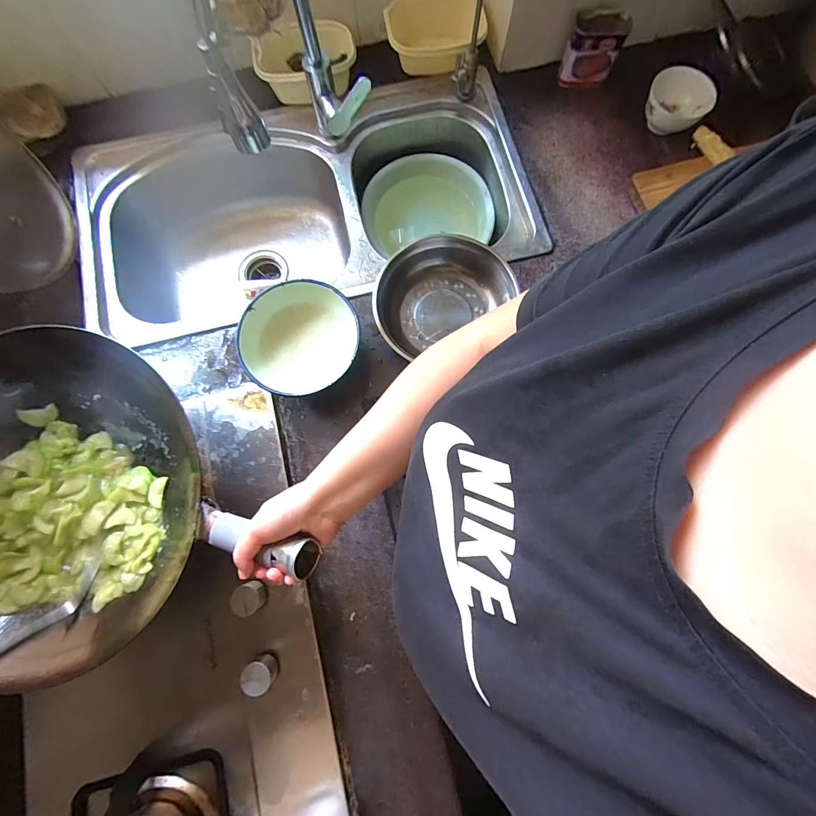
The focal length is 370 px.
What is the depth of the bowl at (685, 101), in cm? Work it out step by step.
Edges: (646, 100), (717, 100)
Physical size ≈ 13.3 cm
Size in pixels = 717 − 646 = 71 px
Distance = focal length × physical size / size in pixels = 370 × 13.3 / 71 = 69.3 cm
